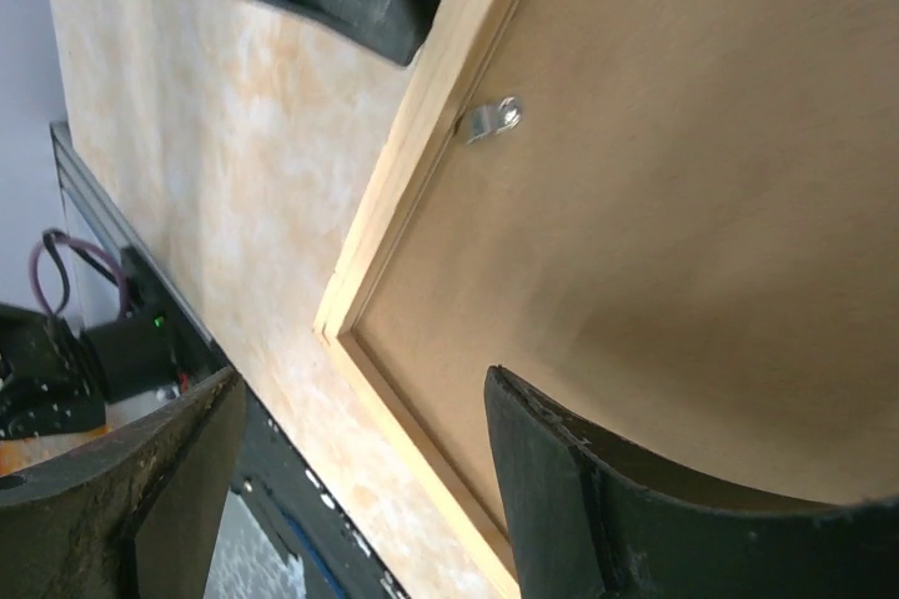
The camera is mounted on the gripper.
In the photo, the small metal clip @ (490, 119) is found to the right of the gripper.
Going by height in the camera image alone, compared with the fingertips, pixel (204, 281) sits higher.
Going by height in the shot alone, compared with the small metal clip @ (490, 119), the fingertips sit lower.
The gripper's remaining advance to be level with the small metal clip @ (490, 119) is 5.4 centimeters.
